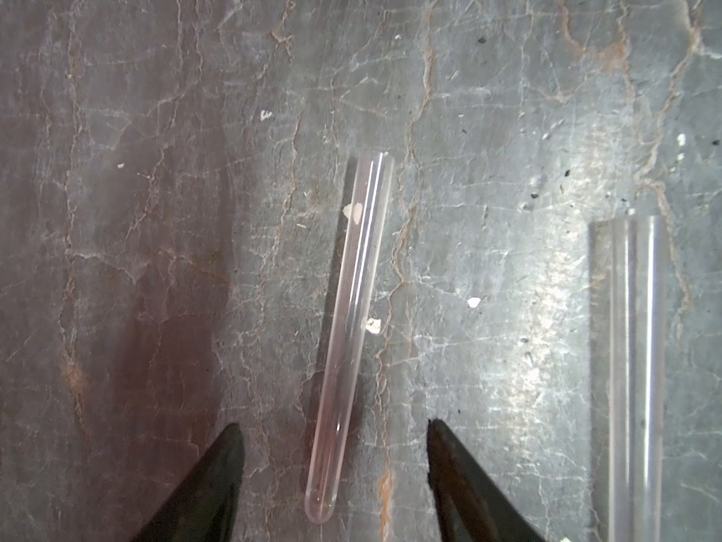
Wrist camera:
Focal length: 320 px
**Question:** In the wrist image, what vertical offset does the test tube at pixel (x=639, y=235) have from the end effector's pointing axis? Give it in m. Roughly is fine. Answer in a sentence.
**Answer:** It's 0.04 m up.

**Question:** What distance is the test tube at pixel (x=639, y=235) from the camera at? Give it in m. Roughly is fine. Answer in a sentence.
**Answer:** The camera is 0.12 m from the test tube at pixel (x=639, y=235).

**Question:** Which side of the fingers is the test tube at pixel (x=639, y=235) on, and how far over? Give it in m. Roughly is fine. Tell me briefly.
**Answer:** About 0.12 m to the right, I think.

